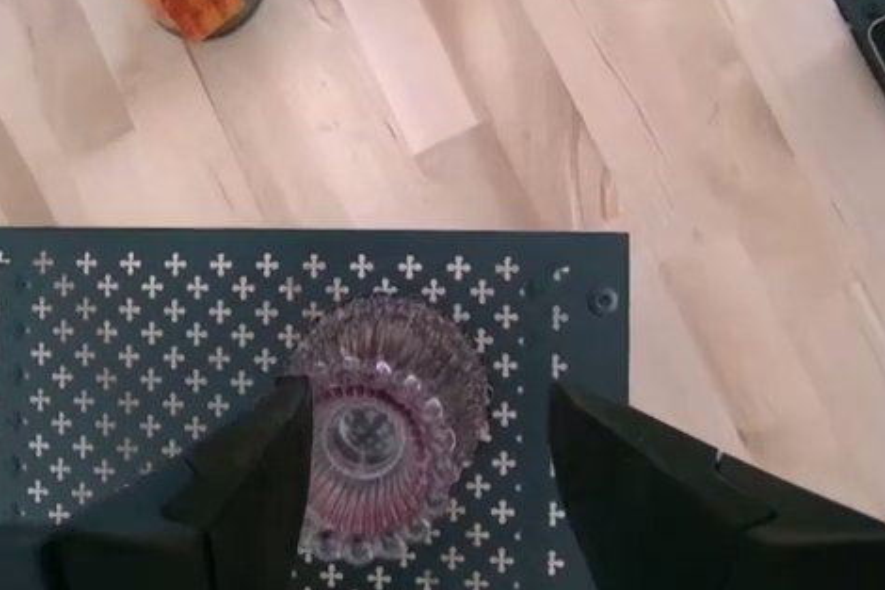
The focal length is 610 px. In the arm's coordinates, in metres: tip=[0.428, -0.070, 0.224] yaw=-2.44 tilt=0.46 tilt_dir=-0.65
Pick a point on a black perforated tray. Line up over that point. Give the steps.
Black perforated tray: pixel (0, 374)
Where the gripper would land: (446, 379)
Gap right in the image ≈ -0.154 m
Gap up in the image ≈ 0.006 m
Image right, in the arm's axes = (cos(yaw), sin(yaw)) = (cos(-2.44), sin(-2.44)) = (-0.764, -0.645)
Image up, in the arm's axes = (-sin(yaw), cos(yaw)) = (0.645, -0.764)
Move = gap right × image right + gap up × image up = -0.154 × (-0.764, -0.645) + 0.006 × (0.645, -0.764) = (0.122, 0.095) m
New position = tip + move = (0.428, -0.070) + (0.122, 0.095) = (0.550, 0.025) m
Distance to move = √(0.122² + 0.095²) = 0.155 m
Lined up already (within 0.02 m)? 0.155 ≥ 0.02, so no
